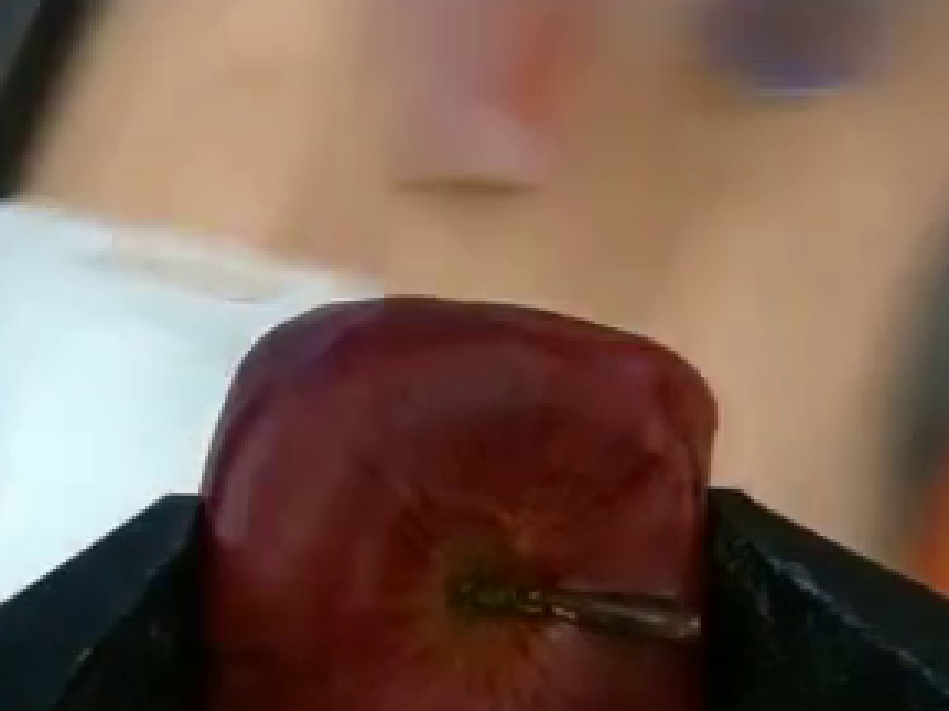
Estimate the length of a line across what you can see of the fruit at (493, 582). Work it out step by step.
Physical size ≈ 4.4 cm
Opposite edges: (205, 569), (700, 592)
Size in pixels = √((700 - 205)² + (592 - 569)²) = 496 px
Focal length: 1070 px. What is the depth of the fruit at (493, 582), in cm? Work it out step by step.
Depth = focal length · physical size / size in pixels = 1070 · 4.4 / 496 = 9.5 cm
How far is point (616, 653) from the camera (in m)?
0.093
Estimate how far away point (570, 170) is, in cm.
36.3
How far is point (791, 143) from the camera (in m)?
0.352
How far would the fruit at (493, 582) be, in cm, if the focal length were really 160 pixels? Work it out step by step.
Depth = focal length · physical size / size in pixels = 160 · 4.4 / 496 = 1.4 cm
